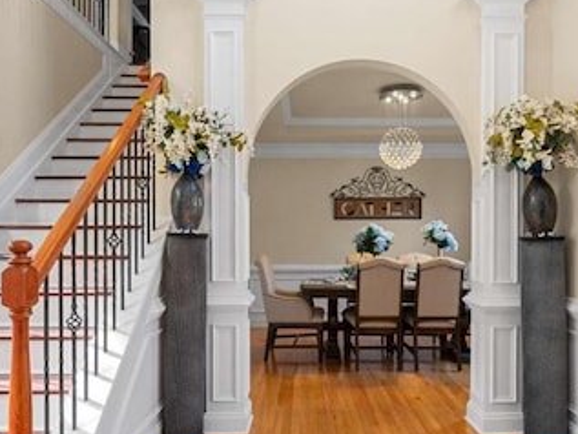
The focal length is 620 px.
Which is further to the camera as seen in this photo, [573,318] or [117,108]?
[117,108]

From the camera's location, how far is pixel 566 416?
11.6 feet

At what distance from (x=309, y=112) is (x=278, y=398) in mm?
4289

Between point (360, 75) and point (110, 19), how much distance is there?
9.27 ft

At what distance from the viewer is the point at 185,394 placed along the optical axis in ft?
11.7

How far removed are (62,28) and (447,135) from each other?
17.7 feet

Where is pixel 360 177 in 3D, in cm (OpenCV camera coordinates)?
(104, -56, 899)

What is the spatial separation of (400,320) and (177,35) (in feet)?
10.9

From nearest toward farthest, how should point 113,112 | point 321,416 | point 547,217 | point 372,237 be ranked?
point 547,217 → point 321,416 → point 113,112 → point 372,237

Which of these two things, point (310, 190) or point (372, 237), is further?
point (310, 190)

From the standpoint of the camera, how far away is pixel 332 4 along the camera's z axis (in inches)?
155

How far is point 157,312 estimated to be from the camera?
3.51 m

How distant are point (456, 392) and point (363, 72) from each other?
3.26m

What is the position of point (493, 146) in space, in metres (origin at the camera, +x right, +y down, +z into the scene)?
(1.22, -0.42, 3.69)

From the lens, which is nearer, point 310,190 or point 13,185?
point 13,185

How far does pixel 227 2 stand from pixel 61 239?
7.11ft

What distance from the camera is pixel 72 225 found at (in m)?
2.39

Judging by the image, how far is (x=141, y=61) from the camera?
942 centimetres

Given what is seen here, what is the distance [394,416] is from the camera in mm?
4244

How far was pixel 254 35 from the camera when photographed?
394 centimetres

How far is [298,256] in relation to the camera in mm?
8941

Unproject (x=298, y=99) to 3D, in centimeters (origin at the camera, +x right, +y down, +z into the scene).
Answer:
(12, -140, 743)

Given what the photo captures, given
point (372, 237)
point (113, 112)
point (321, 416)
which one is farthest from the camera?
point (372, 237)
